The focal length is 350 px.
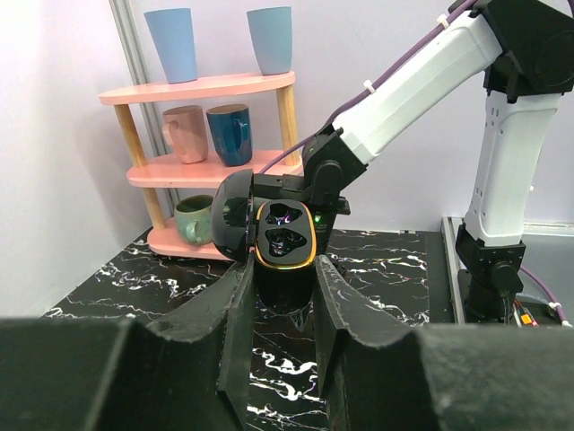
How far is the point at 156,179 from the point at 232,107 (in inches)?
8.34

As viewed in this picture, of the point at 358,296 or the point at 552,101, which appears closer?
the point at 358,296

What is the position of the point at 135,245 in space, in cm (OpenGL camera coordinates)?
(-38.3, -6.7, -87.7)

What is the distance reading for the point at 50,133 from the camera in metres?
0.671

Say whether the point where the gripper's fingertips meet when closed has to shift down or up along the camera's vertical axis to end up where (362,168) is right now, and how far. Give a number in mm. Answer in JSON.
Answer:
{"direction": "up", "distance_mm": 78}

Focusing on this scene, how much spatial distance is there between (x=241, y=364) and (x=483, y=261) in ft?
1.542

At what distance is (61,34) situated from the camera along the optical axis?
678mm

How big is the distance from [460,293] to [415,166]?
12.47 inches

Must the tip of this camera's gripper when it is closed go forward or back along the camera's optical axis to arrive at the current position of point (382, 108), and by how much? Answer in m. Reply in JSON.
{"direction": "forward", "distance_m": 0.234}

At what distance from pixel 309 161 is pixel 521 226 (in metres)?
0.295

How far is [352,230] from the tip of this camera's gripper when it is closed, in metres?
0.694

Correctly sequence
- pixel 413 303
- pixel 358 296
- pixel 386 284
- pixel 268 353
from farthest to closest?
1. pixel 386 284
2. pixel 413 303
3. pixel 268 353
4. pixel 358 296

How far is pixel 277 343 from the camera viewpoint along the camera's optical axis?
21.71 inches

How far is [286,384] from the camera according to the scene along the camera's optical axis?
1.585 ft

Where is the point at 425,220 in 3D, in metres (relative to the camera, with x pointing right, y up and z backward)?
(0.335, -0.004, -0.851)

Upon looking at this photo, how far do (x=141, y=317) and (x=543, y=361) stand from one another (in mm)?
693

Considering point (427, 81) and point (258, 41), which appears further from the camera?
point (258, 41)

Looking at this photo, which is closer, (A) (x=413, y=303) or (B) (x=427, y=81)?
(B) (x=427, y=81)

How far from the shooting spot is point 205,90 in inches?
22.87

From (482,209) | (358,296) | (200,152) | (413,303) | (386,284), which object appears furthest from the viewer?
(200,152)

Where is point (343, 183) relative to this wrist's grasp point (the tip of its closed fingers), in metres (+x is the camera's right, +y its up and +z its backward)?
(0.066, 0.060, -0.261)

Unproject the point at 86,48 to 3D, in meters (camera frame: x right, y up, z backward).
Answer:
(-0.427, 0.360, -0.732)

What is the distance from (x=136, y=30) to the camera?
82.6 centimetres

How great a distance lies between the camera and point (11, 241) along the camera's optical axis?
61.2 centimetres

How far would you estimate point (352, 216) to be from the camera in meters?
0.897

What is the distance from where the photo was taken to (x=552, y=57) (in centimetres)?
33.8

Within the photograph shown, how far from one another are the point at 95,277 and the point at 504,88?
81.6 centimetres
